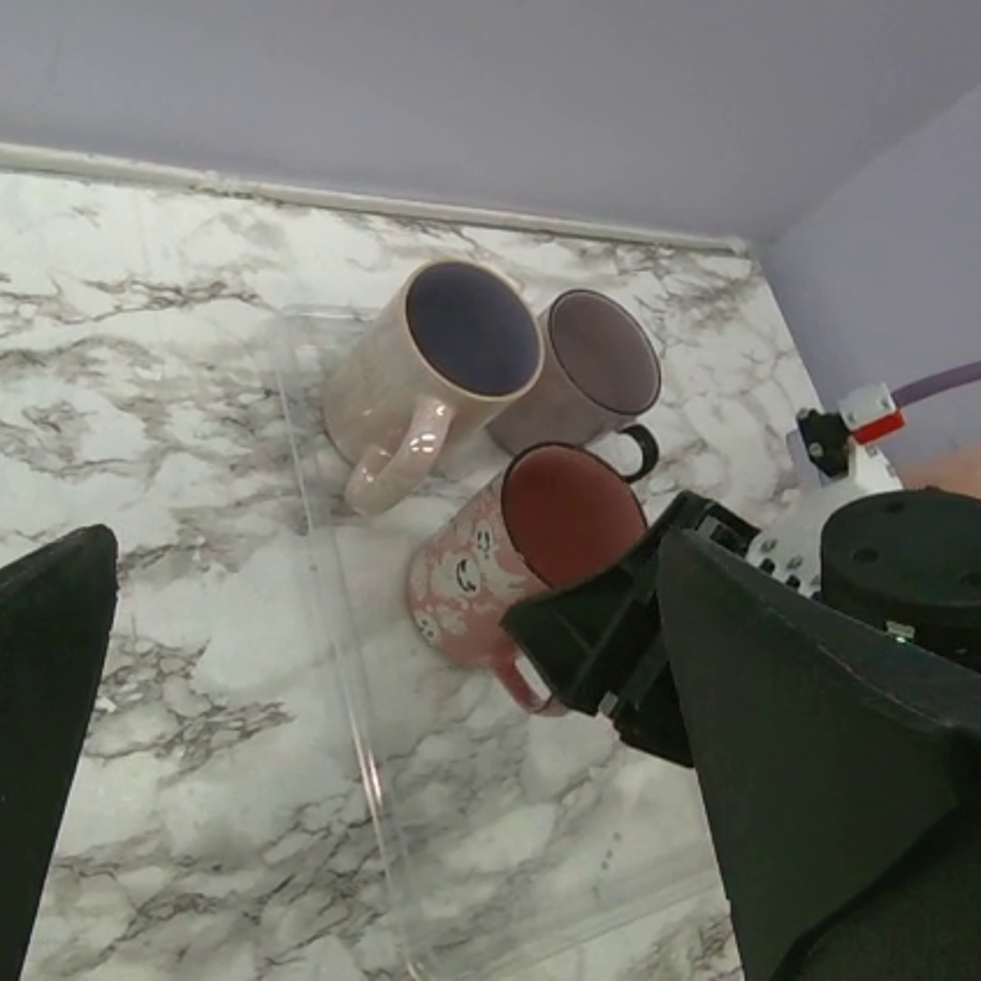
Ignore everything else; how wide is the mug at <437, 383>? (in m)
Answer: My estimate is 0.076 meters.
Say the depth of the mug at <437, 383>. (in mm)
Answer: It's roughly 452 millimeters from the lens.
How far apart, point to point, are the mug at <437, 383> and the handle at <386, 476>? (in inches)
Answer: Roughly 2.1 inches.
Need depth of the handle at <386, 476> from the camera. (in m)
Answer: Roughly 0.461 meters from the viewpoint.
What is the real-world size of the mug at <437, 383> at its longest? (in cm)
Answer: Roughly 13.5 centimeters.
